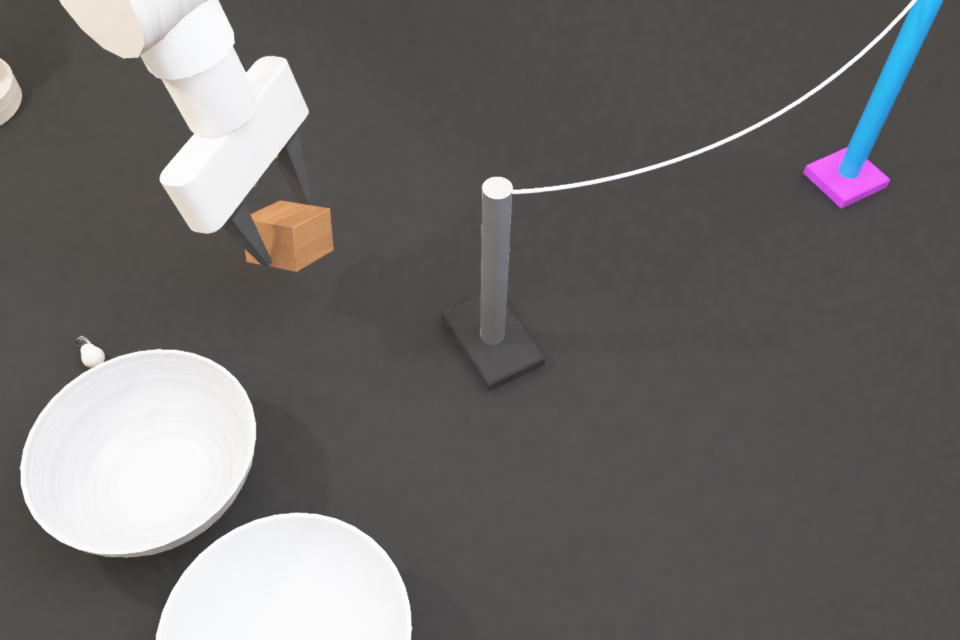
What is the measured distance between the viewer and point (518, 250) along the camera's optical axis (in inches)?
36.95

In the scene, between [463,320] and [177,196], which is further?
[463,320]

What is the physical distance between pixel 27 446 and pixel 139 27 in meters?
0.35

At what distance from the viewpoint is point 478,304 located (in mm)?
879

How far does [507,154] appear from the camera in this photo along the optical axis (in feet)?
3.35

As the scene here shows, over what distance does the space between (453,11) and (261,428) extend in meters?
0.63

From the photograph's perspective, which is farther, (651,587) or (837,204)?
(837,204)

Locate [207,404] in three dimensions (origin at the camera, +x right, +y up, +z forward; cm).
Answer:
(-23.7, -7.4, 79.8)

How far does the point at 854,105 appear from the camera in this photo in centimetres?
107.2

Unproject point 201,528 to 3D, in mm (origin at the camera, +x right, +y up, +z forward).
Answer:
(-212, -159, 697)

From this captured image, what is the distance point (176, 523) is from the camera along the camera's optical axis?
756 mm

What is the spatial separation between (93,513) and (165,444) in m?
0.08

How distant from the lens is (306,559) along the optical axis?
72.1 cm

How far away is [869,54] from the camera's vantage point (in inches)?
44.38

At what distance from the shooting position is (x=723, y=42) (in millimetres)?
1139

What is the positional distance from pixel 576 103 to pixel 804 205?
11.15 inches

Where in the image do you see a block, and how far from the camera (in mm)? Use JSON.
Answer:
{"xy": [293, 234], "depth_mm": 783}
